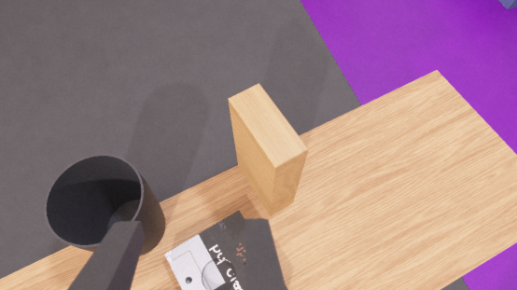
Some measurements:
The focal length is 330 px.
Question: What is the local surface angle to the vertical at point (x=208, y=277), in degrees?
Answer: 89°

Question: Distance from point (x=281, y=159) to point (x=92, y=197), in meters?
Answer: 0.201 m

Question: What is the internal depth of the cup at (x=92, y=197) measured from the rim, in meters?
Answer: 0.096 m

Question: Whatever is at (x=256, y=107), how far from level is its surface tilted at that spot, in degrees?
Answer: 0°

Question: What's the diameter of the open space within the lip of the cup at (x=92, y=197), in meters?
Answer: 0.077 m

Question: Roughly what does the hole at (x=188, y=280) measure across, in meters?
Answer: 0.007 m

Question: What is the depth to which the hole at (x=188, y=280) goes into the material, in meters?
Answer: 0.010 m

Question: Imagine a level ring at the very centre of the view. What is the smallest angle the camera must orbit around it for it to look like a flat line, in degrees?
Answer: 62°

